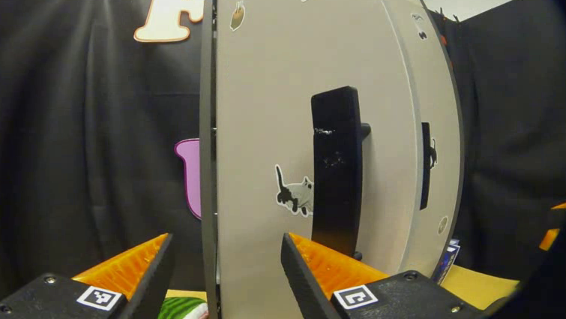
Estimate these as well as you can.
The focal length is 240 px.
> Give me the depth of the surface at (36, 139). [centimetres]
Around 30.5 centimetres
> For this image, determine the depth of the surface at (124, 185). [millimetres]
Around 605 millimetres
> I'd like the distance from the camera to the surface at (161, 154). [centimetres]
Around 62.9 centimetres
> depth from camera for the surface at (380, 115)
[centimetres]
Around 14.6 centimetres
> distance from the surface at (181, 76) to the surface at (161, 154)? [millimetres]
Around 269 millimetres
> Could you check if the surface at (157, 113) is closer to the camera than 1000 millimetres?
Yep
